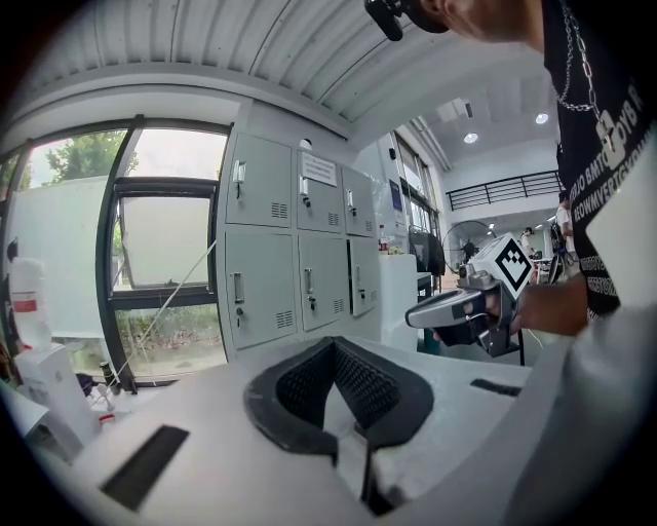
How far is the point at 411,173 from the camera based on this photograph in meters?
3.54

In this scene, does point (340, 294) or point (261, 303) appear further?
point (340, 294)

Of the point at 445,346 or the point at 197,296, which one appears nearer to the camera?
the point at 197,296

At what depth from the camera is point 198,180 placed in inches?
36.33

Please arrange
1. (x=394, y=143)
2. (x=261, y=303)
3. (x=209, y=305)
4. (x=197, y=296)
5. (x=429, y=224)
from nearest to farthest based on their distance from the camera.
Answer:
1. (x=261, y=303)
2. (x=197, y=296)
3. (x=209, y=305)
4. (x=394, y=143)
5. (x=429, y=224)

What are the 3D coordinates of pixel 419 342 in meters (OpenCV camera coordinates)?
(1.037, 0.939, 1.537)

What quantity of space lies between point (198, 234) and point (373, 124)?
2.02m

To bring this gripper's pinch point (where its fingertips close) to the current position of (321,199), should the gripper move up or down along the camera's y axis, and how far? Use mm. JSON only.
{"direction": "up", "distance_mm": 371}

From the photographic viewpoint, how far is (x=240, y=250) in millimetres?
519

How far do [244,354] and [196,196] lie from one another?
126.8 cm

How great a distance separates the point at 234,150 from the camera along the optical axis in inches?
19.66

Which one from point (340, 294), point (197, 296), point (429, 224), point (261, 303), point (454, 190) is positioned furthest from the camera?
point (454, 190)

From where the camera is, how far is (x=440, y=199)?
15.086 feet

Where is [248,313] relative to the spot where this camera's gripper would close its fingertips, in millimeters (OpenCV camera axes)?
(-308, 139, 410)

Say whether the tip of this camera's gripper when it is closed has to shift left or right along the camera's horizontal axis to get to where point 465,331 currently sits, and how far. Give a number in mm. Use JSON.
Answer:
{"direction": "right", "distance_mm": 197}

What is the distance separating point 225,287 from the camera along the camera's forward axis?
18.88 inches

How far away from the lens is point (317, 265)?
2.359 ft

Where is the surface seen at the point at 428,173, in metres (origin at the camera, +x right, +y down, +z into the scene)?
(3.683, -3.325, 4.759)

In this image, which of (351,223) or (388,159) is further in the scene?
(388,159)

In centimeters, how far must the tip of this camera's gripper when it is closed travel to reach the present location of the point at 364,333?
91.8

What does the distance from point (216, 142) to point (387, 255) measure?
1789 millimetres

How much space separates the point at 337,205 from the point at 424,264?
204.3cm

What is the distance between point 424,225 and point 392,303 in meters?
3.63

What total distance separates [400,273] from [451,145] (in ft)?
21.80

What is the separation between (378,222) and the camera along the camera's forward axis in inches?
43.81

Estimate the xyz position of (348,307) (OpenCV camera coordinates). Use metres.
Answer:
(0.102, 0.252, 0.829)

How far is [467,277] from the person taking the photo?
19.5 cm
